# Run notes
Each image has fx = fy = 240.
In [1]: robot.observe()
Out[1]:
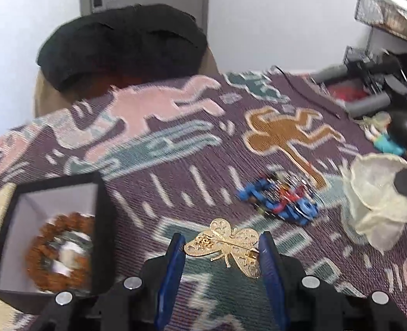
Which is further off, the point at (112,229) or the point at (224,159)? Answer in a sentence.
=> The point at (224,159) is further.
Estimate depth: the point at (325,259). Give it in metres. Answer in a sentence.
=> The point at (325,259) sits about 0.197 meters away.
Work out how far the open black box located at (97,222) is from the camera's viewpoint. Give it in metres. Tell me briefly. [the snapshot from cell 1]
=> 0.171 meters from the camera.
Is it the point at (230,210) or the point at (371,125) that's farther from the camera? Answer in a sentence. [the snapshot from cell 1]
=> The point at (371,125) lies farther out.
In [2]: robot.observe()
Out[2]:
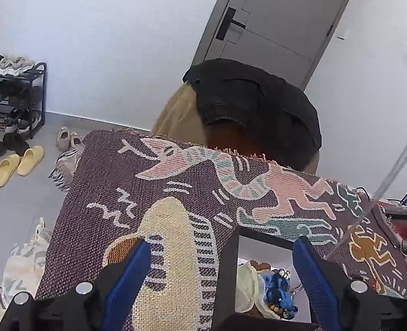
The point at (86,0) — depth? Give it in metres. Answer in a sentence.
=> I'd estimate 1.123 meters.
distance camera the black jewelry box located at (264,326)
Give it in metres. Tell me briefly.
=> Estimated at 0.190 meters.
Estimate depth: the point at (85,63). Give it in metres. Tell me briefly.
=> Roughly 1.387 meters.
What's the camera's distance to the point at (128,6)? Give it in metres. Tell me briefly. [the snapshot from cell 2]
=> Maybe 1.215 meters.
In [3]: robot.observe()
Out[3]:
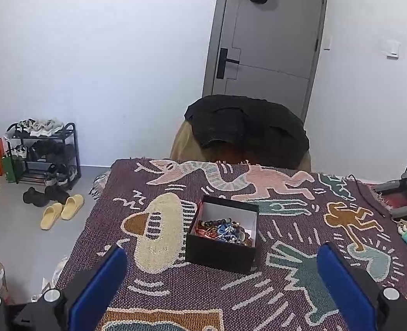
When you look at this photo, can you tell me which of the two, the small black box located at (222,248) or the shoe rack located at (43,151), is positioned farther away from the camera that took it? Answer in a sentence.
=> I think the shoe rack.
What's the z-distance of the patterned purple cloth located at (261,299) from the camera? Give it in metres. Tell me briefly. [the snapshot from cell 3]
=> About 0.298 meters from the camera.
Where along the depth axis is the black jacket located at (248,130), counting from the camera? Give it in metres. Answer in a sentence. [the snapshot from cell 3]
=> The black jacket located at (248,130) sits about 0.853 meters away.
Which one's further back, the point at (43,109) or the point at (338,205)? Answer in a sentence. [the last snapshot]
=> That's the point at (43,109).
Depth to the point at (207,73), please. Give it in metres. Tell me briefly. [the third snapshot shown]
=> Close to 1.698 meters.
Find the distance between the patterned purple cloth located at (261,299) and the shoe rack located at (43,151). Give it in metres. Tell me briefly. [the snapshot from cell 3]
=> Estimated: 1.940 meters.
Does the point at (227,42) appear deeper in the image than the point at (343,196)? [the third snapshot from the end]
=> Yes.
